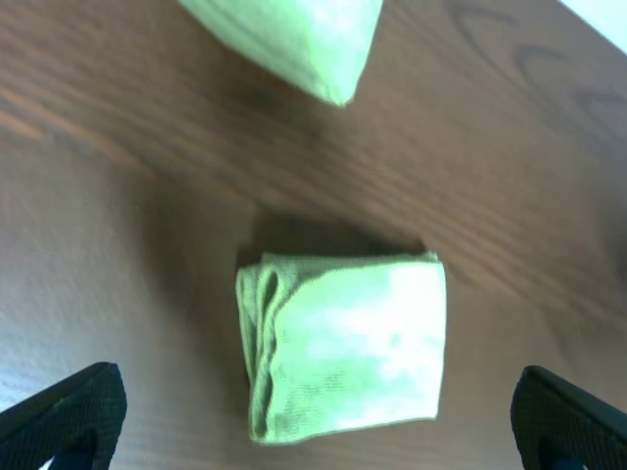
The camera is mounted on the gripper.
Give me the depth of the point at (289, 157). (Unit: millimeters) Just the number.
303
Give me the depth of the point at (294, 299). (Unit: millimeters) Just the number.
235
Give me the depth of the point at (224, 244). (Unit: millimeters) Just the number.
276
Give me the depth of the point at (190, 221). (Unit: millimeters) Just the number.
267
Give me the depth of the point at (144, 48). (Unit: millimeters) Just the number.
266
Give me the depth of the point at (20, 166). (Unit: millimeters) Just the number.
230
